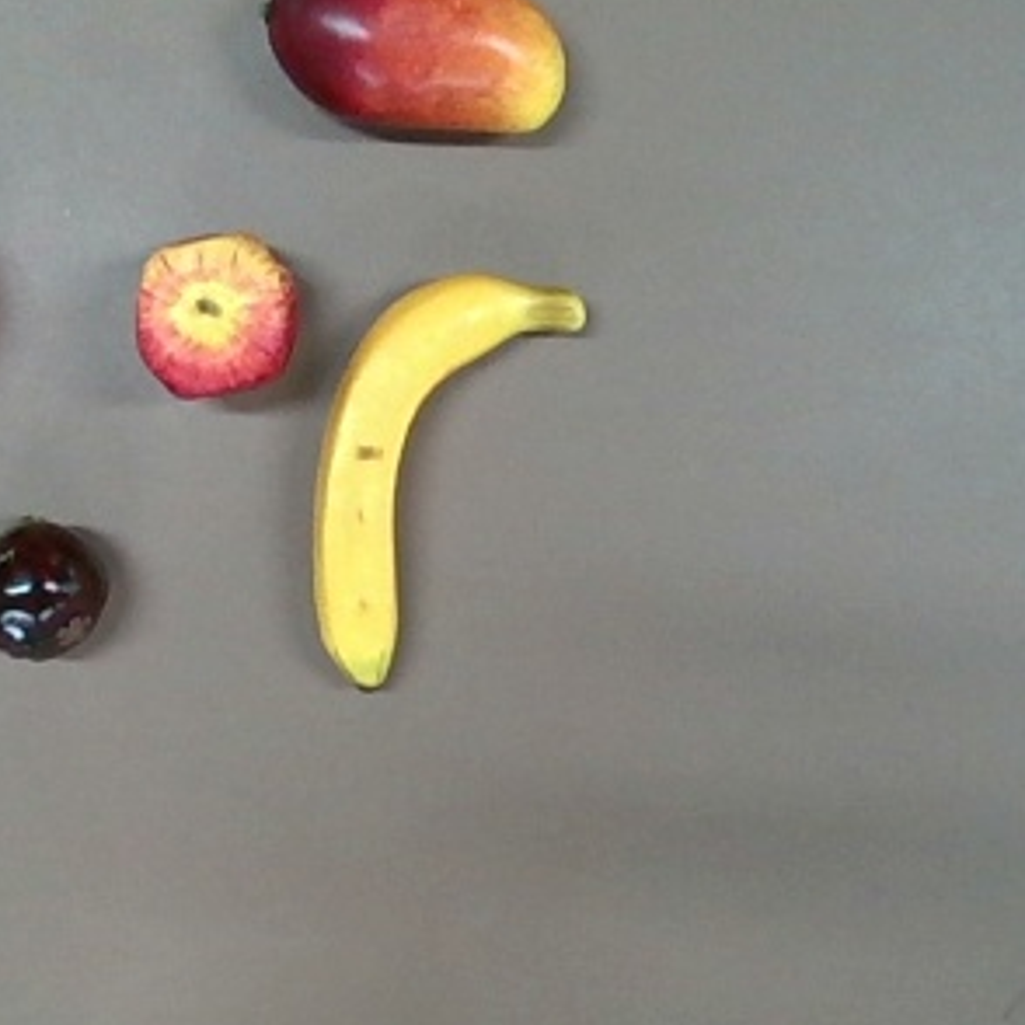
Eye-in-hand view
1. If the column index for the apple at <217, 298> were accidentally copied from the fruit at <413, 43>, would it be too large or too small, with columns numbered left to right?
a. too small b. too large
b. too large
2. If the fruit at <413, 43> and the apple got mixed up and traded places, where would the fruit at <413, 43> sit relative to the apple afterward, left or right?
a. left b. right
a. left
